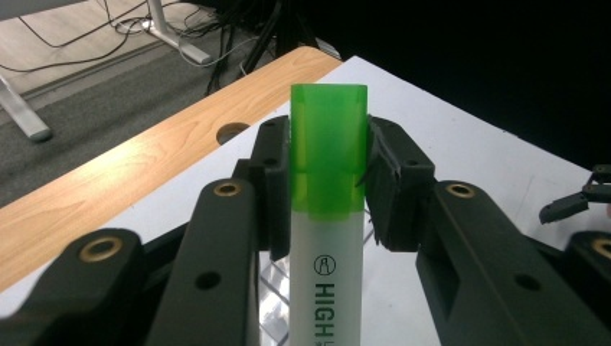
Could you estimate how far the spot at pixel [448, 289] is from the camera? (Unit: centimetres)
~7.2 centimetres
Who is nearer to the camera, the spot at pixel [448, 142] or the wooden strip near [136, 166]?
the wooden strip near [136, 166]
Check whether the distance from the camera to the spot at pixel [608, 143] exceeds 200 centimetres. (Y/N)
N
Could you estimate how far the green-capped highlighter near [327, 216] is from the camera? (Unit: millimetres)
~94 millimetres
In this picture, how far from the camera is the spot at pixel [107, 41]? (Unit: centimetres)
~155.5 centimetres
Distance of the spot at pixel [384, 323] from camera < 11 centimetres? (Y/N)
N
